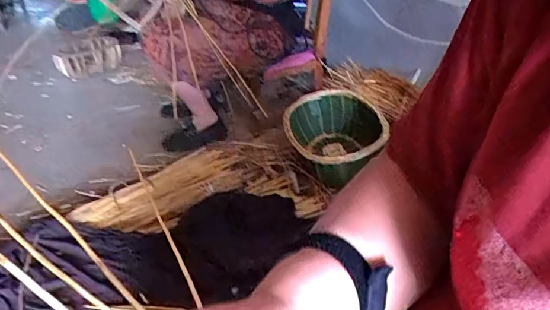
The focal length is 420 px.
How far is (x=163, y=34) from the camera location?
5.054 feet

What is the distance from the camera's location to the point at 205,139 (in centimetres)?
167.6

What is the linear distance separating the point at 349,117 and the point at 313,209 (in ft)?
1.529

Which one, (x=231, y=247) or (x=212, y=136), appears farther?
(x=212, y=136)

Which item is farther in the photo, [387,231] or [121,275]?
[121,275]

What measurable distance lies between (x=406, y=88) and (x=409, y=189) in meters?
1.334

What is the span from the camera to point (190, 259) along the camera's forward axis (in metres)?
1.089

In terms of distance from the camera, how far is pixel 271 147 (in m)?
1.698

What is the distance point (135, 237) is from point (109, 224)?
0.142 meters

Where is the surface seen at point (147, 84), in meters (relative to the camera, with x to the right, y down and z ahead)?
(-0.798, -0.441, 2.641)

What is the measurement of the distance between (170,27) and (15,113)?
1.215m

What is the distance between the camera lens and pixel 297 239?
1.208 meters

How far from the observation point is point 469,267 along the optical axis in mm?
218

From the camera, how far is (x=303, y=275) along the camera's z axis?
0.254 m

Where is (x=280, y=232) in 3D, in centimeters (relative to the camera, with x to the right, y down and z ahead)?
(1.4, 22.2, 120.9)

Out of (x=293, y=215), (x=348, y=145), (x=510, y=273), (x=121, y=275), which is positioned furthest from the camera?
(x=348, y=145)

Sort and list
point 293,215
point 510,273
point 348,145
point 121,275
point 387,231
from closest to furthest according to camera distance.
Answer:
1. point 510,273
2. point 387,231
3. point 121,275
4. point 293,215
5. point 348,145

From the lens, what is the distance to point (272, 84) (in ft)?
5.809

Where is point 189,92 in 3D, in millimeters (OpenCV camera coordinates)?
(-331, -243, 1638)

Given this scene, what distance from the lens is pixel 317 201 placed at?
133.4cm

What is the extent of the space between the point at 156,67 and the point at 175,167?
1.213ft

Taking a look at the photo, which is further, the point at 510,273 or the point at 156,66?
the point at 156,66

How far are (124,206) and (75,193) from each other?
8.40 inches
